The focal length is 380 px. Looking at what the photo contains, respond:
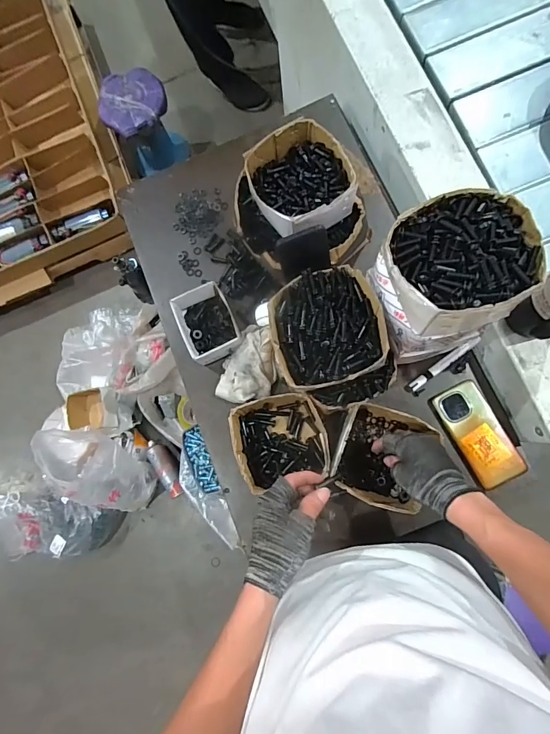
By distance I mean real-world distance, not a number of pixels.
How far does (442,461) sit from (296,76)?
42.68 inches

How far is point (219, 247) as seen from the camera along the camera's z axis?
2.395 feet

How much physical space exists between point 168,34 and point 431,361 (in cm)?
167.8

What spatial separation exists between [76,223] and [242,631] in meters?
1.352

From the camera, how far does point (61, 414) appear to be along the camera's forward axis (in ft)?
4.313

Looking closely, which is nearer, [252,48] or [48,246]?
[48,246]

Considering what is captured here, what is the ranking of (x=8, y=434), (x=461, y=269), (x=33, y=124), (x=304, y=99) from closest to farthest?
(x=461, y=269), (x=304, y=99), (x=33, y=124), (x=8, y=434)

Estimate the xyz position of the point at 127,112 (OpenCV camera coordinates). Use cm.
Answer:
(-47.8, -82.6, 122.6)

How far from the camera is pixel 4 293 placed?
4.524 feet

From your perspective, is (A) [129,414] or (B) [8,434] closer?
(A) [129,414]

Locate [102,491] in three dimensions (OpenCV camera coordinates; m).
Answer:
(-0.477, 0.343, 1.040)

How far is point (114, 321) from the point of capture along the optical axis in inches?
54.65

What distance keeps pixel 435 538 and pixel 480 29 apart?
858mm

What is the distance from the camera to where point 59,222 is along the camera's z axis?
1.279 meters

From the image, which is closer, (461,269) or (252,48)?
(461,269)

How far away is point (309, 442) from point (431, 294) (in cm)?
32.9

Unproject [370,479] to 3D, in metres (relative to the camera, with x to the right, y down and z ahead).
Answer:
(0.154, 0.182, 0.609)

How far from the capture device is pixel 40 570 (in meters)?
1.324

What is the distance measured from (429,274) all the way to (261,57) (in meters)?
1.656

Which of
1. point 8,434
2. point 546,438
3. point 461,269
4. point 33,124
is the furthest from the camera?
point 8,434

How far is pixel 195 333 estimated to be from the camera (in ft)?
2.222

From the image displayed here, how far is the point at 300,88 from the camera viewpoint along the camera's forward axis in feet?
3.384

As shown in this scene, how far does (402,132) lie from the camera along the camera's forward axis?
25.62 inches
